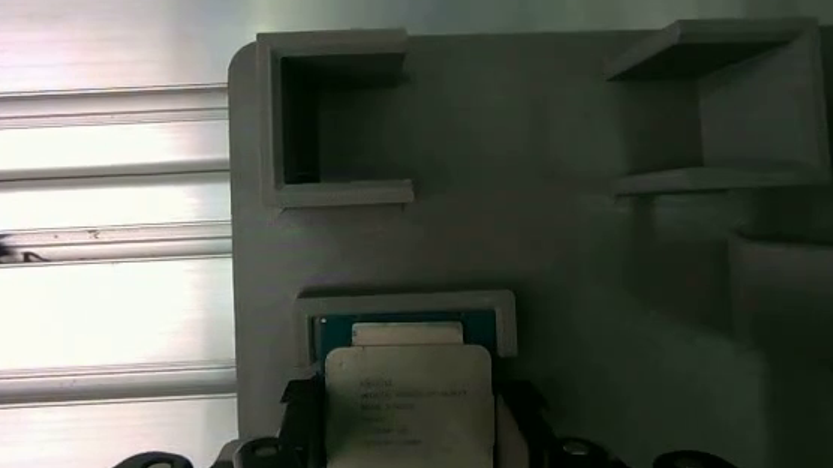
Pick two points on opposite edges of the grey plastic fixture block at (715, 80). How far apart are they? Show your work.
True span ≈ 3.8 cm
Edges: (712, 21), (722, 190)
Span in pixels = √((722 − 712)² + (190 − 21)²) = 169 px
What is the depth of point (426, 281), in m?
0.165
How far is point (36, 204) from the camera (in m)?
0.171
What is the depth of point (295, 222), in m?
0.165
